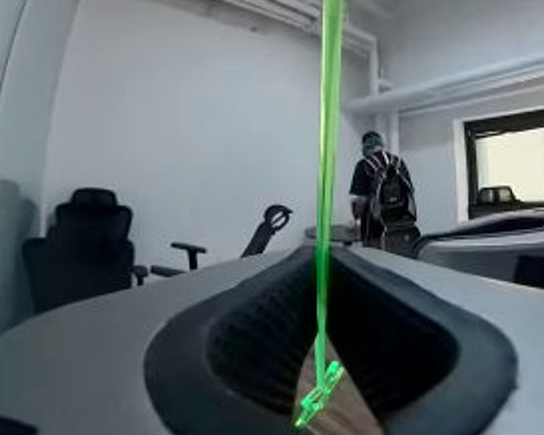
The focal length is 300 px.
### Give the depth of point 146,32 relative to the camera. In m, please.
1.980 m

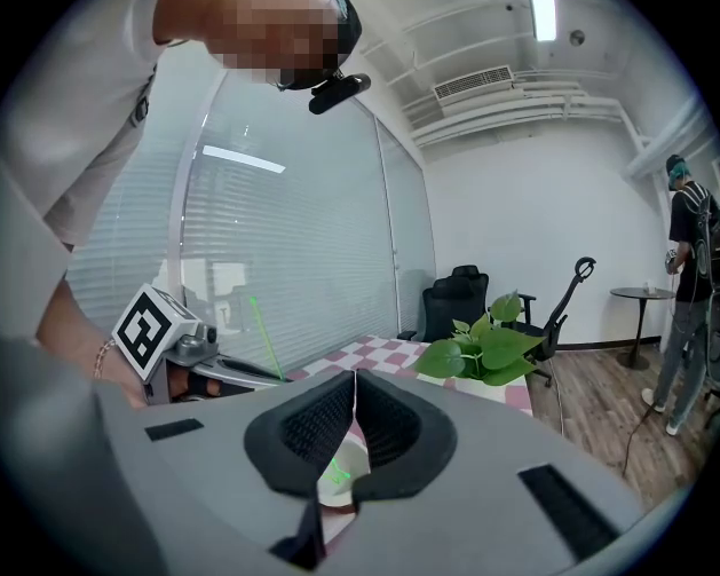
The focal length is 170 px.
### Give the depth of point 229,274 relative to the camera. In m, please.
0.408 m

